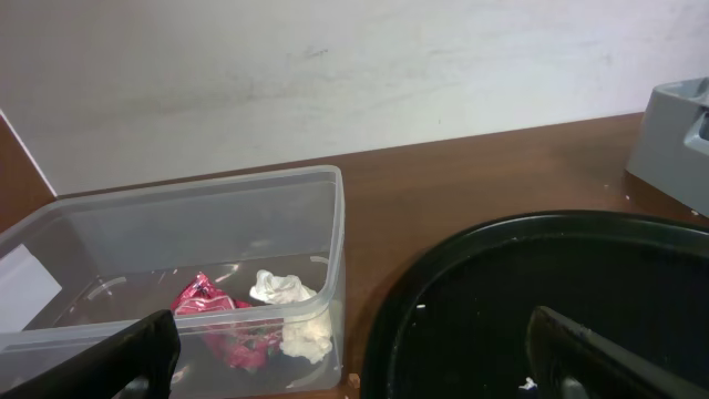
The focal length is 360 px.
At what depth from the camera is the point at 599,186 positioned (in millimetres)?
431

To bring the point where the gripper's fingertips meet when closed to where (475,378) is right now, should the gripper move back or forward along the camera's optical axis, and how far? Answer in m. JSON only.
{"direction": "forward", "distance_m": 0.153}

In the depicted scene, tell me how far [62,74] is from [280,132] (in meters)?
0.33

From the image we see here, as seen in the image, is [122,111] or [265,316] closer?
[265,316]

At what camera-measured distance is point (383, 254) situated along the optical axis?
0.38 meters

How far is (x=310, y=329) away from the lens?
21.7 cm

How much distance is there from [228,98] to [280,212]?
284 mm

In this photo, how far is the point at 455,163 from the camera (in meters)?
0.53

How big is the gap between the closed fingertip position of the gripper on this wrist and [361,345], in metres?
0.21

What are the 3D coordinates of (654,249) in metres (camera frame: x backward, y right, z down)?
(-0.326, 0.274, 0.045)

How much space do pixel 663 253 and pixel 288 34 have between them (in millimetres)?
514

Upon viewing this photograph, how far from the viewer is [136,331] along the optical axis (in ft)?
0.26

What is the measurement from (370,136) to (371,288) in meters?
0.32

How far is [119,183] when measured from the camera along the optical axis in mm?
630

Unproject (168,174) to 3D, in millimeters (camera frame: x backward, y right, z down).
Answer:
(-624, -325, -45)

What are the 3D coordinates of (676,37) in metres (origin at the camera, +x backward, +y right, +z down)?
(-0.538, 0.484, -0.246)

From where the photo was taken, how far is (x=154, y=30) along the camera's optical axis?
0.51 metres

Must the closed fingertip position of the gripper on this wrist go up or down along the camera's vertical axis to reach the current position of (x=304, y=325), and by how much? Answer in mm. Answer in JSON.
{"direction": "down", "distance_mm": 40}

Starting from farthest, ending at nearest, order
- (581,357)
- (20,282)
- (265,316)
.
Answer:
(20,282)
(265,316)
(581,357)

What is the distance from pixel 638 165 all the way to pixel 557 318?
467mm

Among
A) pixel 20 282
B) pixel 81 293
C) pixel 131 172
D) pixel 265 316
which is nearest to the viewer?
pixel 265 316

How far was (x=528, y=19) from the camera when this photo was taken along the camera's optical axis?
521 millimetres

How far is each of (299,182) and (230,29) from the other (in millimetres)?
305

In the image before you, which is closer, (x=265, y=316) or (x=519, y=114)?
(x=265, y=316)

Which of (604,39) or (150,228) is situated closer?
(150,228)

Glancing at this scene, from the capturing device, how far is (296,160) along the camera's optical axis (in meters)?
0.62

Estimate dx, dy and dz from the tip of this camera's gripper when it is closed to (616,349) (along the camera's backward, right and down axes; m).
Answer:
(0.026, 0.052, -0.005)
